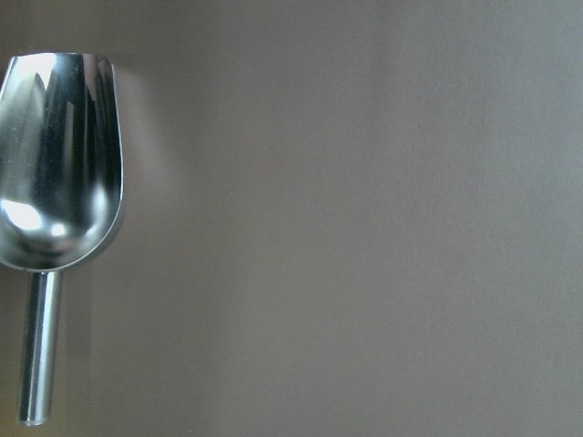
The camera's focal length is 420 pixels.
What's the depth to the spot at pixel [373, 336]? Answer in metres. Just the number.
0.307
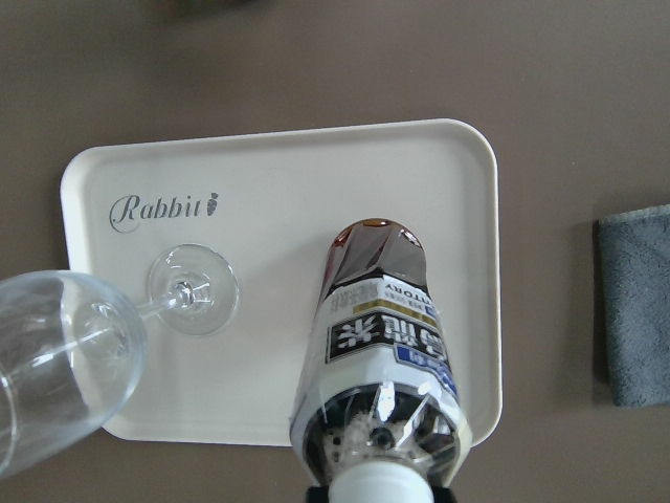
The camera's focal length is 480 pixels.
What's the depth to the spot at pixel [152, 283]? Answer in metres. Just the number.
0.361
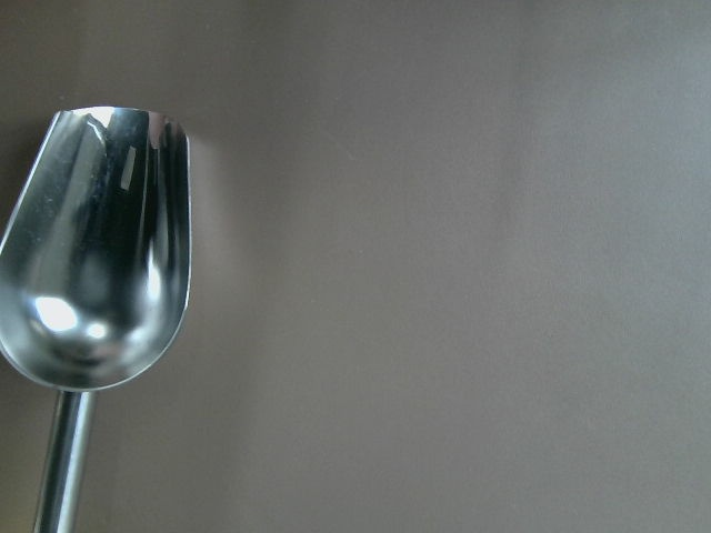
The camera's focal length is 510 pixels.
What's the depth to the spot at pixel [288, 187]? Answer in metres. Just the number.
0.293
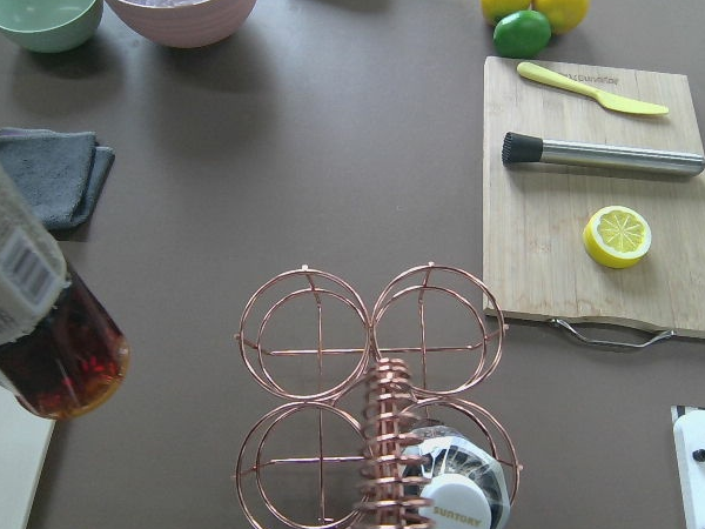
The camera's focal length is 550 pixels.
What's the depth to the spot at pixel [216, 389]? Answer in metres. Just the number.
0.487
